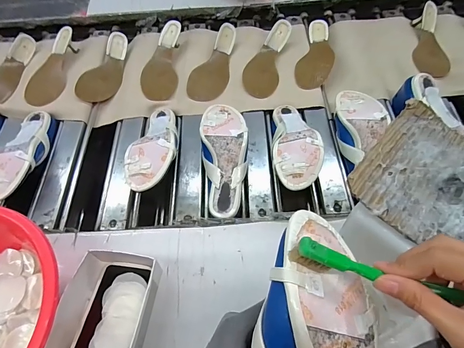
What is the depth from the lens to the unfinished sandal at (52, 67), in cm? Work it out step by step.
Edges: (72, 29), (27, 102)
Actual size across the view ≈ 20.8 cm
Size in pixels = √((72 − 27)² + (102 − 29)²) = 86 px
Focal length ≈ 320 px
Depth = focal length × actual size ÷ size in pixels = 320 × 20.8 ÷ 86 = 77.4 cm
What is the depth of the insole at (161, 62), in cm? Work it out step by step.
Edges: (168, 21), (163, 101)
Actual size across the view ≈ 19.1 cm
Size in pixels = √((168 − 163)² + (101 − 21)²) = 80 px
Depth = focal length × actual size ÷ size in pixels = 320 × 19.1 ÷ 80 = 76.4 cm
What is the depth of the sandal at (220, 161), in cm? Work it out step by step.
Edges: (223, 104), (223, 218)
Actual size across the view ≈ 21.1 cm
Size in pixels = 218 − 104 = 114 px
Depth = focal length × actual size ÷ size in pixels = 320 × 21.1 ÷ 114 = 59.2 cm
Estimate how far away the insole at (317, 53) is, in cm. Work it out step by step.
Edges: (325, 21), (303, 89)
Actual size across the view ≈ 17.3 cm
Size in pixels = √((325 − 303)² + (89 − 21)²) = 71 px
Depth = focal length × actual size ÷ size in pixels = 320 × 17.3 ÷ 71 = 78.0 cm
